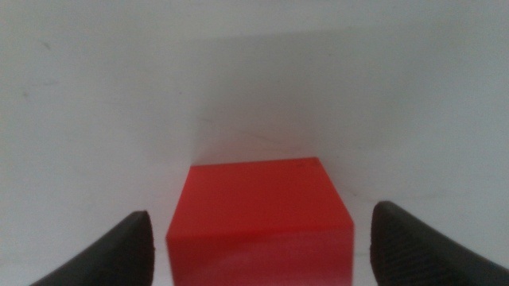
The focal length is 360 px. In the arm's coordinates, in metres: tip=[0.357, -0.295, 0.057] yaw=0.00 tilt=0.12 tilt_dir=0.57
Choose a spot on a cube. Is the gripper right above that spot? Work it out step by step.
Cube: pixel (260, 218)
Going straight down, the gripper lands at: (266, 236)
Offset right in the picture ~ -0.002 m
Offset up in the picture ~ 0.013 m
Picture right, in the arm's axes = (cos(yaw), sin(yaw)) = (cos(0.00), sin(0.00)) = (1.000, 0.000)
Picture up, in the arm's axes = (-sin(yaw), cos(yaw)) = (0.000, 1.000)
Move = offset right * picture right + offset up * picture up = -0.002 * (1.000, 0.000) + 0.013 * (0.000, 1.000) = (-0.002, 0.013) m
Target = tip + move = (0.357, -0.295) + (-0.002, 0.013) = (0.355, -0.282) m
Distance to move = sqrt((-0.002)**2 + 0.013**2) = 0.013 m
Lined up (within 0.02 m)? 0.013 < 0.02, so yes
